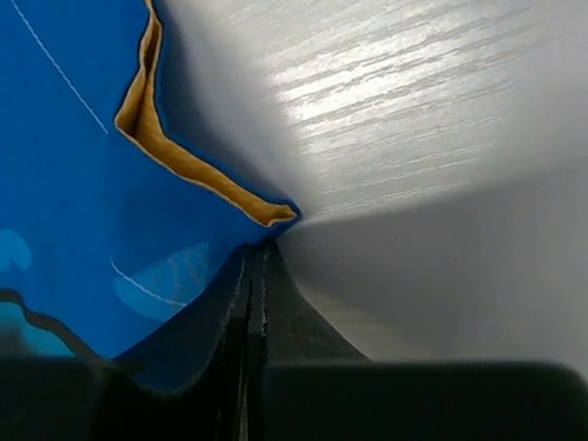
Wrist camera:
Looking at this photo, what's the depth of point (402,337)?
Around 141 mm

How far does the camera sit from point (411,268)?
Around 135 mm

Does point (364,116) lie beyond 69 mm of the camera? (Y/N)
Y

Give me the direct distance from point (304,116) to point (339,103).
Around 10 mm

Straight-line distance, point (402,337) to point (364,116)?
Around 54 mm

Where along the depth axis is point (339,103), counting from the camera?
Around 130 mm

